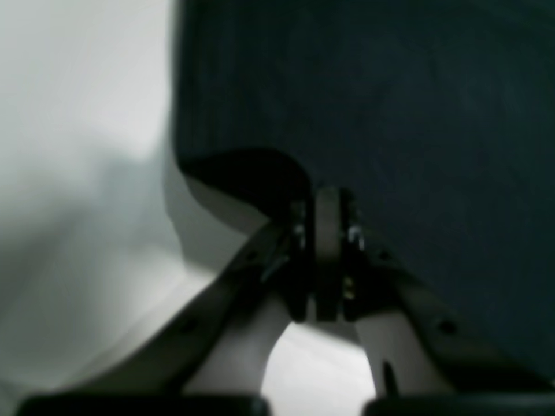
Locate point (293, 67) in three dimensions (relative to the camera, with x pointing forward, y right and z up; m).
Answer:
(0.203, 0.011, 0.091)

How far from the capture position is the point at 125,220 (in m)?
0.168

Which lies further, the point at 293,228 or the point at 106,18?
the point at 106,18

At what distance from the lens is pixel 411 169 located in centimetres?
18.7

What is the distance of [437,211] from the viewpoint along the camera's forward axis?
183 millimetres

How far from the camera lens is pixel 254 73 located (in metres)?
0.198

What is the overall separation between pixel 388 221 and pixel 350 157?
1.71 inches

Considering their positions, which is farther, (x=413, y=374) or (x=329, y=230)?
(x=329, y=230)

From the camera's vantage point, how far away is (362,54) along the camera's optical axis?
0.216m

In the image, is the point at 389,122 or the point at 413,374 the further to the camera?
the point at 389,122

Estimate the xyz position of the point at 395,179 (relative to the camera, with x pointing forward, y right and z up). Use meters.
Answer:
(0.183, 0.072, 0.017)

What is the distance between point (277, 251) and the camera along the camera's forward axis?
0.284 feet

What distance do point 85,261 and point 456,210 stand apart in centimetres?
20.6

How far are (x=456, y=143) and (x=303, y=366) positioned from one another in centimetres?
16.9

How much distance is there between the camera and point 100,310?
158 millimetres

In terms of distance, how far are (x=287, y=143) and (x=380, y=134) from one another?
0.194ft

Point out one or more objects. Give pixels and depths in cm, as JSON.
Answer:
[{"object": "cloth", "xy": [463, 145], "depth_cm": 19.7}]

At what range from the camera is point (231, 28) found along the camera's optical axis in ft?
0.660
